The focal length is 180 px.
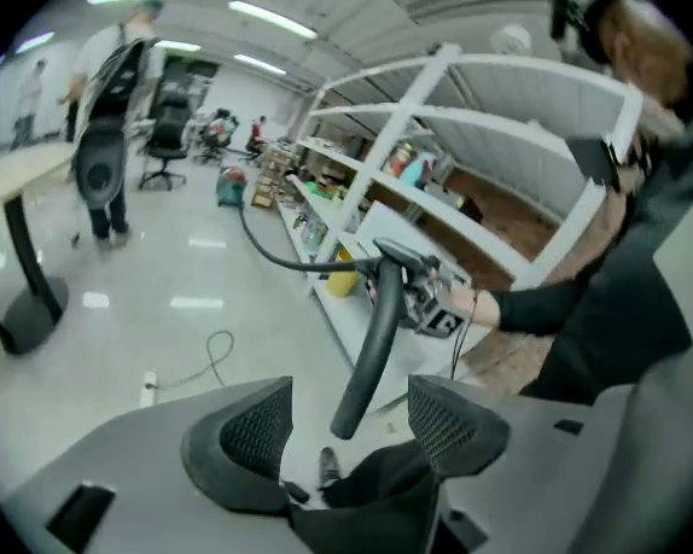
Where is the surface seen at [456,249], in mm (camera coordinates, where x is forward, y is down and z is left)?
(1211, -213, -804)

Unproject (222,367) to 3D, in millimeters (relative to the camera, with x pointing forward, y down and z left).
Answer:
(768, 447, 631)

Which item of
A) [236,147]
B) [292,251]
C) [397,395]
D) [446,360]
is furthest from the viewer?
[236,147]

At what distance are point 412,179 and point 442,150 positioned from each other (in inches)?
29.23

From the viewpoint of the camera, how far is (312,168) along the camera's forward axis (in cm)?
335.4

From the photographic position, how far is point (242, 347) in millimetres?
905

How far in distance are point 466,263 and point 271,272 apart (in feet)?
5.021

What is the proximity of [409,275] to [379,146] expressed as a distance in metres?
1.031

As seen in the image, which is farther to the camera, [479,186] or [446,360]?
[479,186]

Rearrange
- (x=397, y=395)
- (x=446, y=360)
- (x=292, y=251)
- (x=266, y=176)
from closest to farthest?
(x=446, y=360) → (x=397, y=395) → (x=292, y=251) → (x=266, y=176)

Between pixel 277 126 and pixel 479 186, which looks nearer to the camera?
pixel 479 186

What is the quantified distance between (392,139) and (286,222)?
4.906ft

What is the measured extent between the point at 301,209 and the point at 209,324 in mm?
1749

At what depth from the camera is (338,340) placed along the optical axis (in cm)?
124.2

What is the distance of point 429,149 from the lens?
1285mm

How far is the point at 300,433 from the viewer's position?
675 mm

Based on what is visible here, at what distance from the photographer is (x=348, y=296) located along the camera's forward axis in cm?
141.2

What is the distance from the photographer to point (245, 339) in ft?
3.118

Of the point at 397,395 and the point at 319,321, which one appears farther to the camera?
the point at 319,321

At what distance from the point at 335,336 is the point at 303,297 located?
16.15 inches

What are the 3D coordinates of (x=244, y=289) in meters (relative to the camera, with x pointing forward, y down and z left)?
(1.234, 0.080, 0.737)

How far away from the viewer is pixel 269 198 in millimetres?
2467

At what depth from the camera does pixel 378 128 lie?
1.550 m
